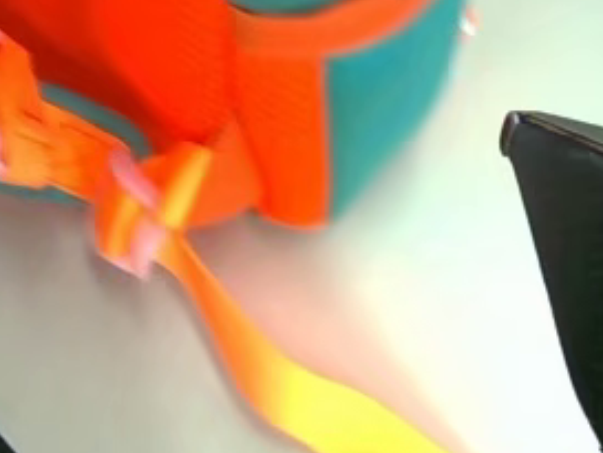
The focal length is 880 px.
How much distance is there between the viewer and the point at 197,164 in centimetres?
19.7

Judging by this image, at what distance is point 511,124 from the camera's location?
0.359 ft

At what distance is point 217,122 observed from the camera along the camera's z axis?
0.615 ft

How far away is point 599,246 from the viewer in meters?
0.09

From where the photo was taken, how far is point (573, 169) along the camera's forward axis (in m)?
0.09
